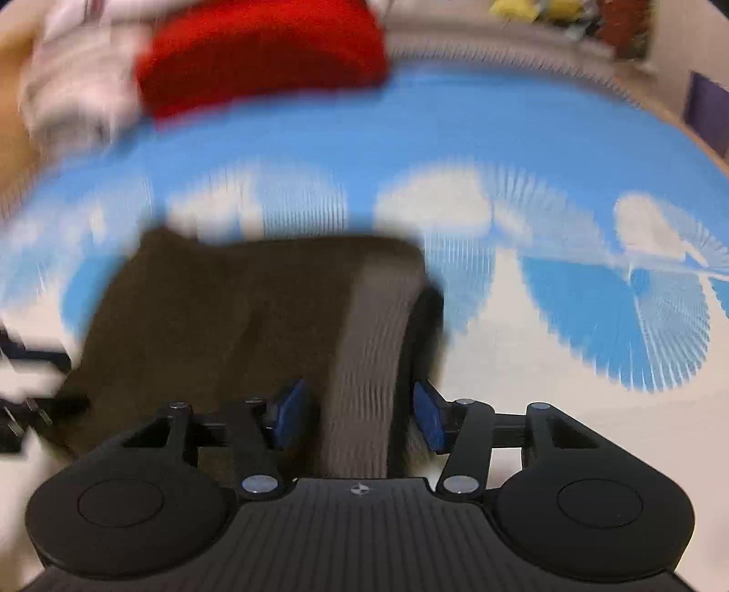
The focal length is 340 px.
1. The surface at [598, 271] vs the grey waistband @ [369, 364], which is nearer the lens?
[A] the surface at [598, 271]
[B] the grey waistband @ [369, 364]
[B] the grey waistband @ [369, 364]
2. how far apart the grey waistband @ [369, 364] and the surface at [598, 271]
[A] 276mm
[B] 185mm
[A] 276mm
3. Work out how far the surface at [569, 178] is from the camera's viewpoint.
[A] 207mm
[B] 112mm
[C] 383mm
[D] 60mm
[C] 383mm
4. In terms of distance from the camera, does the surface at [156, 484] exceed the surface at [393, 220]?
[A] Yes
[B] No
[B] No
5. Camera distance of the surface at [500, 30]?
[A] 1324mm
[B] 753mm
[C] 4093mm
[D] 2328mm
[B] 753mm
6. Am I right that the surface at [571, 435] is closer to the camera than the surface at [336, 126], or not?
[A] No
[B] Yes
[B] Yes
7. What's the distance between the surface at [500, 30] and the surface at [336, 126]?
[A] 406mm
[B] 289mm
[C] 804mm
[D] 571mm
[C] 804mm
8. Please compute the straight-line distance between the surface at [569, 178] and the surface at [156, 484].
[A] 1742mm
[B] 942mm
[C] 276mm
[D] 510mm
[D] 510mm
